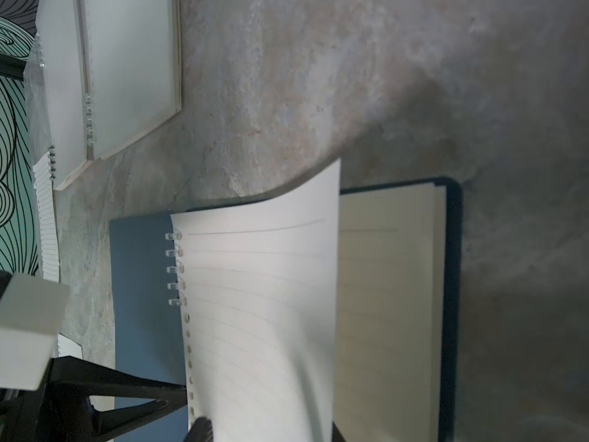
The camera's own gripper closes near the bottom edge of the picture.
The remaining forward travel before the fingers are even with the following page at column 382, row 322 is 0.03 meters.
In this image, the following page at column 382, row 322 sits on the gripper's right.
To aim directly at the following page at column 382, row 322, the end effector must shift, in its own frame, up.
